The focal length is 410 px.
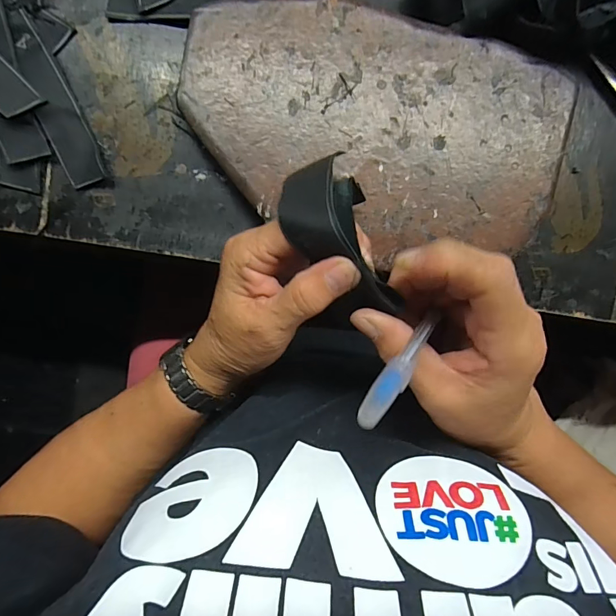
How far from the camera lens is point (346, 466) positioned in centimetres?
20.9

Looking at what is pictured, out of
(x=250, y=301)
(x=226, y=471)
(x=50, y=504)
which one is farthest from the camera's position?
(x=50, y=504)

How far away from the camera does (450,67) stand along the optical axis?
0.29 m

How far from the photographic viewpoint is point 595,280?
1.064 ft

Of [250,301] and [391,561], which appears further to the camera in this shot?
[250,301]

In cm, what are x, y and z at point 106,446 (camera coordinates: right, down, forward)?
(-13.1, 9.1, 26.8)

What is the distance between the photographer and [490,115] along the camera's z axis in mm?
291

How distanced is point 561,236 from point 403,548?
10.68 inches

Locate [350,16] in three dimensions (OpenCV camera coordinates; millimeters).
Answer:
(29, -197, 279)

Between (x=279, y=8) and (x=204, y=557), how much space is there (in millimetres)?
319

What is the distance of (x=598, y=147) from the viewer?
0.32 metres

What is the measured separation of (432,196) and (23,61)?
287 mm

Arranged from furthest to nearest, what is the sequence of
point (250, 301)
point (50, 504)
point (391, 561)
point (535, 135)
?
point (535, 135) > point (50, 504) > point (250, 301) > point (391, 561)

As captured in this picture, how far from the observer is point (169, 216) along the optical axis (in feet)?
0.97

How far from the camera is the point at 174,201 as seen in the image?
296mm

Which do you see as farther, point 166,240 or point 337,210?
point 166,240

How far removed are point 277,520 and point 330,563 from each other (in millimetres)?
28

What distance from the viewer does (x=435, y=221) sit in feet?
0.95

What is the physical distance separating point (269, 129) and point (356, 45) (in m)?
0.08

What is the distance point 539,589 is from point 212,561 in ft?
0.44

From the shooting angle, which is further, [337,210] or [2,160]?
[2,160]

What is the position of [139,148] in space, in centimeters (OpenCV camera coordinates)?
(-11.8, -11.2, 29.3)

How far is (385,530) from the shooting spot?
0.597 ft
